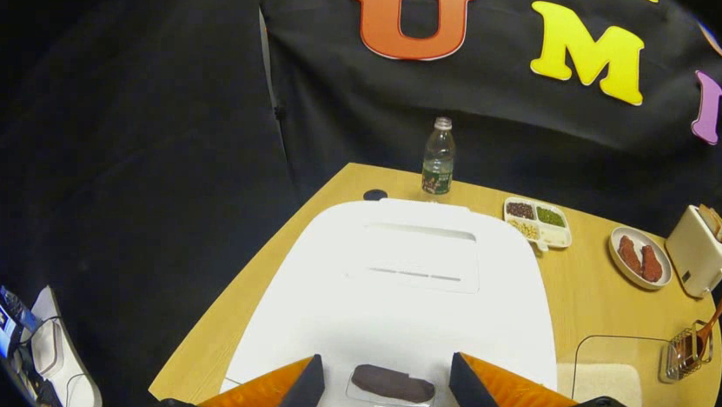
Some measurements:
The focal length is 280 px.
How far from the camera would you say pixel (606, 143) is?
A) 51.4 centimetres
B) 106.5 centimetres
A)
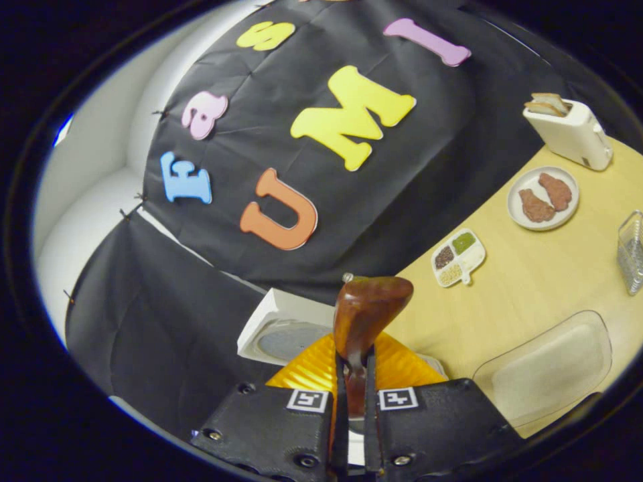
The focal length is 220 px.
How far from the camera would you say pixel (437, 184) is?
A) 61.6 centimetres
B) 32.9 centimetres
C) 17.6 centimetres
A)
